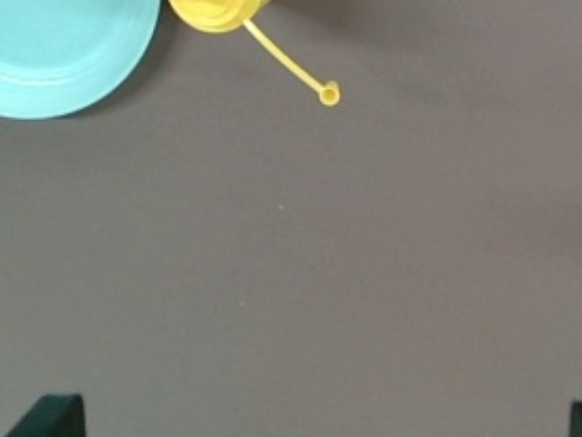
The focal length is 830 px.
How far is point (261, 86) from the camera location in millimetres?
555

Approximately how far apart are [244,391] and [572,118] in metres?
0.322

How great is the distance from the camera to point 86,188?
609mm

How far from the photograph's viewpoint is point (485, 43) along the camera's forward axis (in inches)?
20.33

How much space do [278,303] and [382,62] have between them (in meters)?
0.197

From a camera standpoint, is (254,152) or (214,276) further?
(214,276)

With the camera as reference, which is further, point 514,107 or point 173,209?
point 173,209

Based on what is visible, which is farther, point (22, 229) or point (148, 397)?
point (148, 397)

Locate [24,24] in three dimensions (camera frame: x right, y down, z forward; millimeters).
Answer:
(-175, -129, 557)

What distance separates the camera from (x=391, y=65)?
21.01 inches

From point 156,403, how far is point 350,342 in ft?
0.536

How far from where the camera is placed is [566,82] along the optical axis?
518 mm

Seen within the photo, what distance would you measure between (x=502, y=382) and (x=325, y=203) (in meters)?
0.191

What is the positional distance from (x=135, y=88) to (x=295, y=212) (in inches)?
5.46

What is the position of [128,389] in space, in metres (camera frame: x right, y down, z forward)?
(-0.122, 0.129, 0.673)

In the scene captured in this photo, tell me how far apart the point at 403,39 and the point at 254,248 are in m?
0.187

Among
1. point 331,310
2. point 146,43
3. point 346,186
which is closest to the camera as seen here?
point 146,43

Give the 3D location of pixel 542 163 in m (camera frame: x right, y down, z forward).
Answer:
(0.170, -0.037, 0.543)

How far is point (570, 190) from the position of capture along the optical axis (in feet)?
1.798

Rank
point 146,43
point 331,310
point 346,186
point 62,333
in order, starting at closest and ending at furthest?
point 146,43, point 346,186, point 331,310, point 62,333

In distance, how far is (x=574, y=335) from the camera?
59.2cm

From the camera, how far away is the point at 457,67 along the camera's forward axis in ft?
1.726

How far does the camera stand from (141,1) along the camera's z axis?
1.732 ft
